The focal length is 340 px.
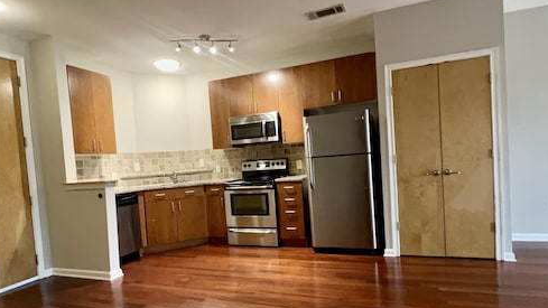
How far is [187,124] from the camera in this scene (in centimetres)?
547

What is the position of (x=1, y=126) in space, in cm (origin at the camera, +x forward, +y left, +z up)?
(333, 262, 26)

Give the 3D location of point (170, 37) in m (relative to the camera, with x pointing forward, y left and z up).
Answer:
(3.80, 1.11, 1.25)

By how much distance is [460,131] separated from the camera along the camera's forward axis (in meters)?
3.32

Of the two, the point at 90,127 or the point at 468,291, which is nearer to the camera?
the point at 468,291

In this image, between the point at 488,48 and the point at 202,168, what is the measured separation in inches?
157

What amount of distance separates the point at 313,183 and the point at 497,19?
234 centimetres

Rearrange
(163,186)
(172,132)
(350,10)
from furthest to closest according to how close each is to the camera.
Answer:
(172,132) > (163,186) > (350,10)

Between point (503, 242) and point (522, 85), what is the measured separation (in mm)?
1856

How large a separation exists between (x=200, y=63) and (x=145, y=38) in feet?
3.68

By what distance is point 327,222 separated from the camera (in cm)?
394

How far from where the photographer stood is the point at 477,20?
3.22 m

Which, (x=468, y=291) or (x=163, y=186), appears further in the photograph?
(x=163, y=186)

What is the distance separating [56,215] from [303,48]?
137 inches

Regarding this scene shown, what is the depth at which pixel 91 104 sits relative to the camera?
4.01 metres

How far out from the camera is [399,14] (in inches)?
137

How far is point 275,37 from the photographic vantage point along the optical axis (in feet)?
13.2

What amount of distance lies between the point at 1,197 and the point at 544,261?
5153 mm

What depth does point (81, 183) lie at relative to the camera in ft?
11.4

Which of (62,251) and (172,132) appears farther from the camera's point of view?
(172,132)

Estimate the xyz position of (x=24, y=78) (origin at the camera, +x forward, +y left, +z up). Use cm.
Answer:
(358, 256, 76)

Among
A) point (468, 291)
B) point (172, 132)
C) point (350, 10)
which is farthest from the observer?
point (172, 132)

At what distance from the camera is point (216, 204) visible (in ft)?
15.5
